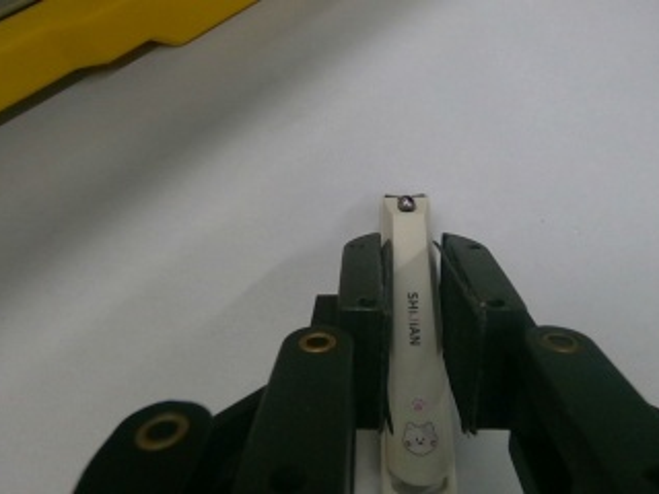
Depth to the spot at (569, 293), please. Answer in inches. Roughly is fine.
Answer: 4in
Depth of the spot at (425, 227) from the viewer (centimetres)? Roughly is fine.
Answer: 10cm
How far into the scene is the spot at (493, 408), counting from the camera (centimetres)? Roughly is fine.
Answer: 6cm
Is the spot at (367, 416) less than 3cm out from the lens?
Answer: no
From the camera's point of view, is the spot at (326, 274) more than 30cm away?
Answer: no
